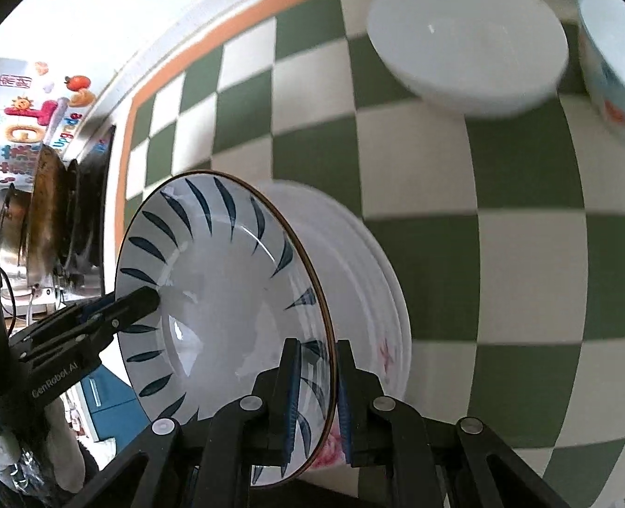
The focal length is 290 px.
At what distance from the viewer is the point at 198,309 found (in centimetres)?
17.5

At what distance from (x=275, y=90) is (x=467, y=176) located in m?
0.173

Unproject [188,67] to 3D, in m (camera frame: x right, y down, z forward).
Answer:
(-0.164, -0.251, 0.297)

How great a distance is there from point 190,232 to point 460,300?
17.0 cm

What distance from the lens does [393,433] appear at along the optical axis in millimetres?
62

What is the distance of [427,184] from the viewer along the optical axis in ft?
0.536

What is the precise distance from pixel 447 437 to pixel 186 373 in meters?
0.179

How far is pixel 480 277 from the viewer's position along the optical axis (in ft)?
0.483

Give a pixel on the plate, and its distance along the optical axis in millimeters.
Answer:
(224, 279), 164 millimeters

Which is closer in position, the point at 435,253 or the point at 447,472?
the point at 447,472

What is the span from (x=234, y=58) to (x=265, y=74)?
65 mm

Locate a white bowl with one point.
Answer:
(466, 42)

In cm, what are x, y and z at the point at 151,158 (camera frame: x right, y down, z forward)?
(-21.4, -13.1, 32.5)

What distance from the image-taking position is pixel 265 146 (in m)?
0.226

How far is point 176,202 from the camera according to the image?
159 millimetres

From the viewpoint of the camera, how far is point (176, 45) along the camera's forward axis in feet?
1.039

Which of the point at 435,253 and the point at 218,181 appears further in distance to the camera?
the point at 435,253

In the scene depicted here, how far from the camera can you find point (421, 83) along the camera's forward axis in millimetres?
115

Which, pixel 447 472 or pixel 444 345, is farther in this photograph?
pixel 444 345
